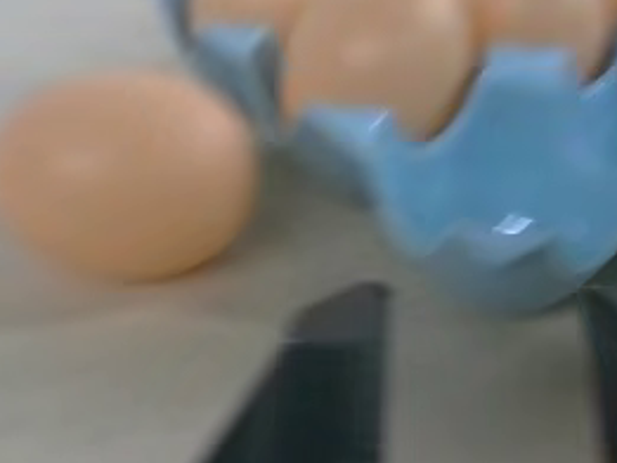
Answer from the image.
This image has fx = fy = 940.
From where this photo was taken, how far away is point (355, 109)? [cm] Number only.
18.7

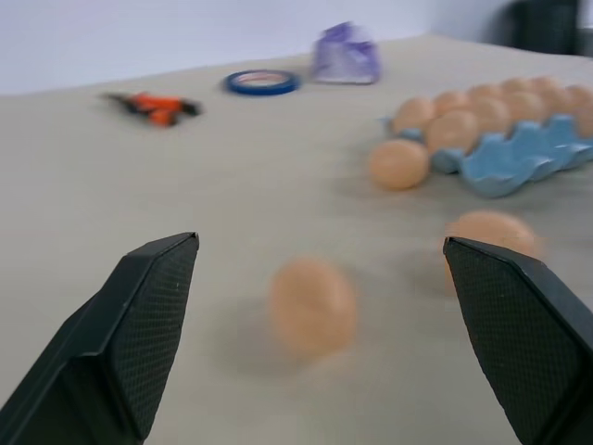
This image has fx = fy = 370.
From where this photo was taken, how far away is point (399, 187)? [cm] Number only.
29.4

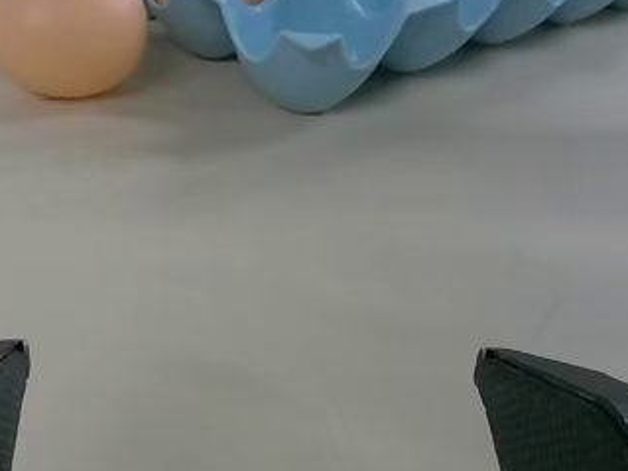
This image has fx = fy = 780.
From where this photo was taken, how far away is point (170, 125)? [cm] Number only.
23.6

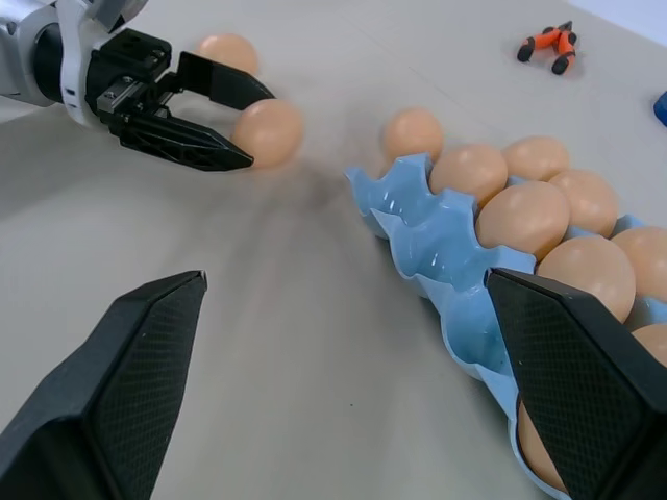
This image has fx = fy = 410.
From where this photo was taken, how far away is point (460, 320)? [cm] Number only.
18.9

